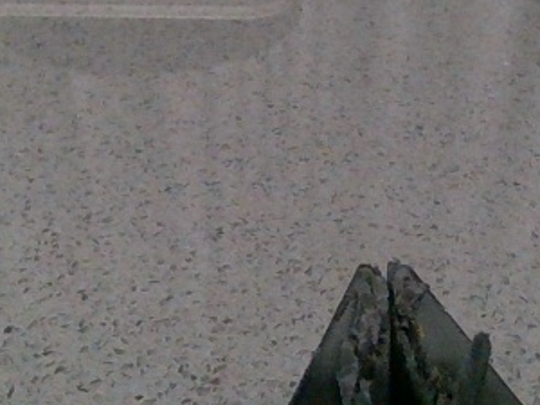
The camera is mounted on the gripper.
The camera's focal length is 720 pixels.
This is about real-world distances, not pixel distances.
The straight-line distance between pixel (216, 146) and pixel (85, 17) is 15.8 cm.
The actual distance between pixel (332, 395) and pixel (292, 155) is close to 21.1 cm.
The depth of pixel (332, 395) is 7.5 cm.
The estimated depth of pixel (292, 155) from the camera is 28.2 cm.
A straight line from pixel (128, 60) to pixel (123, 54) would be 0.8 cm long.
The range from the camera to pixel (123, 54) is 35.9 cm.
The image puts pixel (128, 60) at a depth of 35.3 cm.
From the viewpoint of this photo, pixel (216, 146) is 28.9 cm away.
